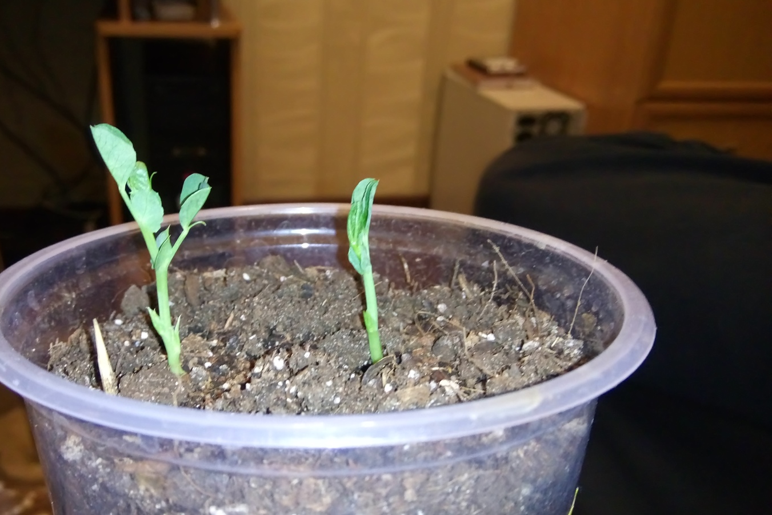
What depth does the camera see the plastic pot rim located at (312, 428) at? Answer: 0.147 m
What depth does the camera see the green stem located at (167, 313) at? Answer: 0.182 m
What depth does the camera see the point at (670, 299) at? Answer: 0.254 m
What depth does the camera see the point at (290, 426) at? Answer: 0.147 m
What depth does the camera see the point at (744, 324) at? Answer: 0.237 m
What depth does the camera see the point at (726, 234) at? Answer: 0.251 m
